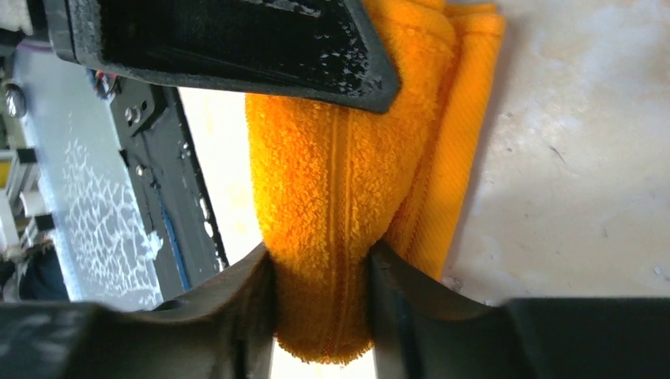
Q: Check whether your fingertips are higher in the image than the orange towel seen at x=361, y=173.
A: No.
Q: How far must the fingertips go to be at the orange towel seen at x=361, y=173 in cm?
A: The orange towel seen at x=361, y=173 sits 5.3 cm from the gripper's fingertips.
